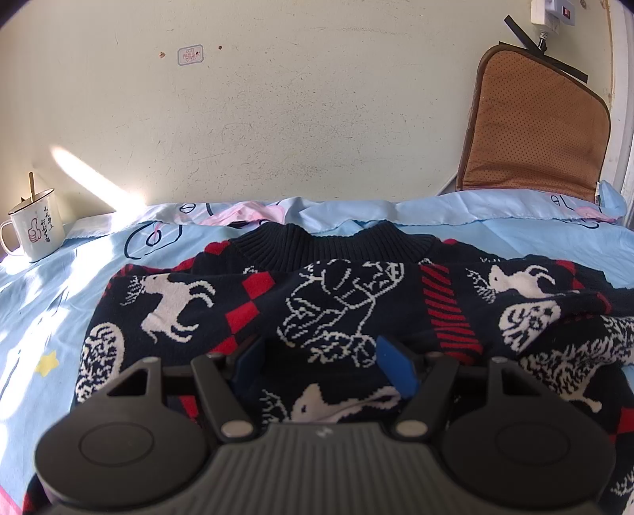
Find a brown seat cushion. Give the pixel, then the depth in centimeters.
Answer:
(535, 131), 32.2 centimeters

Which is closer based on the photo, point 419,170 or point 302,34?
point 302,34

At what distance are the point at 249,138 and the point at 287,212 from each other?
11.9 cm

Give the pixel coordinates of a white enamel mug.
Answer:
(36, 226)

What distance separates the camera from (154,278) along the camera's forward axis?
0.188m

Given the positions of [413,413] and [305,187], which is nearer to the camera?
[413,413]

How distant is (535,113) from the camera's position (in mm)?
305

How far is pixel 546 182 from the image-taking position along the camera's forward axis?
14.75 inches

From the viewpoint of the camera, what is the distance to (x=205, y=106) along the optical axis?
0.301 m

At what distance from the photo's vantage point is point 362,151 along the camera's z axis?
0.358 meters

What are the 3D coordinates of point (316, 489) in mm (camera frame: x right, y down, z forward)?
(-2, 41, 45)

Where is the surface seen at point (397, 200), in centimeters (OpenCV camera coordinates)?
(10.4, -10.1, 40.2)

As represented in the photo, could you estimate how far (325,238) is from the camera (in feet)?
0.731

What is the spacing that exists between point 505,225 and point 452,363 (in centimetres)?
28.7

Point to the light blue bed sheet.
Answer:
[44, 309]

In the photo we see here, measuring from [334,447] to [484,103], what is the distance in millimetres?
419

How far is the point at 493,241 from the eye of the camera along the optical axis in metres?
0.278

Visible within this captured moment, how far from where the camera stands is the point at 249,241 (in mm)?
224

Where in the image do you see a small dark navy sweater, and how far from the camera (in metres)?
(325, 301), 0.178 metres

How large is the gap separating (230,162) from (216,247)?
18.3 cm

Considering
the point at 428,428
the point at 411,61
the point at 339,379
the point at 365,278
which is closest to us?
the point at 428,428
